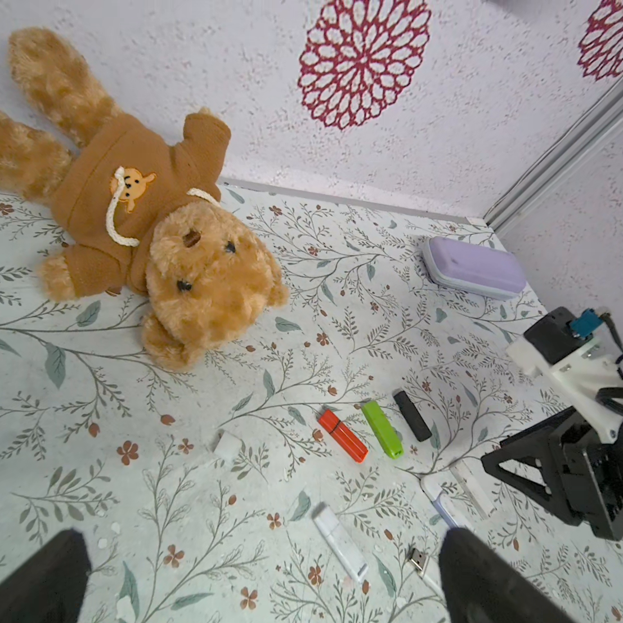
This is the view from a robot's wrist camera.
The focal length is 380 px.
1. Estimate how far from the lens the loose white cap at x=228, y=446 is. I need it in cm. Just the number.
32.6
2. What's the horizontal offset of the loose white cap at x=228, y=446 from the tool tip in this view in cm?
3.9 to the left
